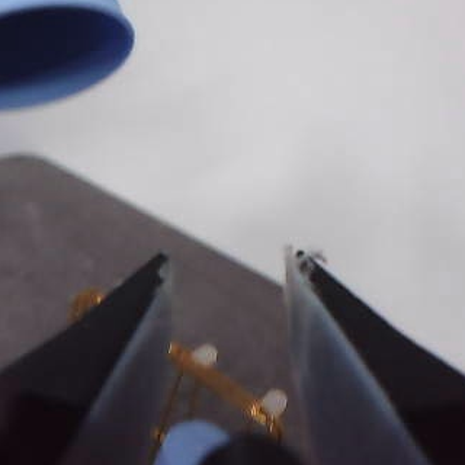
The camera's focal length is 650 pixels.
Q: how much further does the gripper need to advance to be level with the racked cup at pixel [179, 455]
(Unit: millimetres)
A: 257
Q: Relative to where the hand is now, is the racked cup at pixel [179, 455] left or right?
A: left
